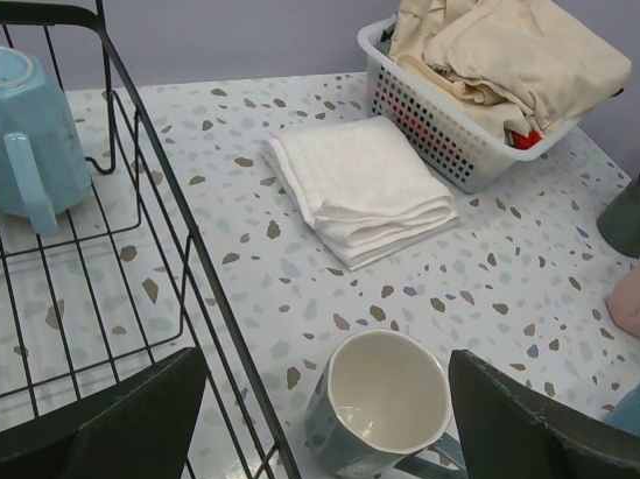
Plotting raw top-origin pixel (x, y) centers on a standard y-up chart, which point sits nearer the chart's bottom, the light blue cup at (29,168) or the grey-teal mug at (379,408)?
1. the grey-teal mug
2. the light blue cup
2. the light blue cup
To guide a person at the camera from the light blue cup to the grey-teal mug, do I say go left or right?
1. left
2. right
2. right
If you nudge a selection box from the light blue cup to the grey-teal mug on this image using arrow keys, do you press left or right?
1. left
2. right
2. right
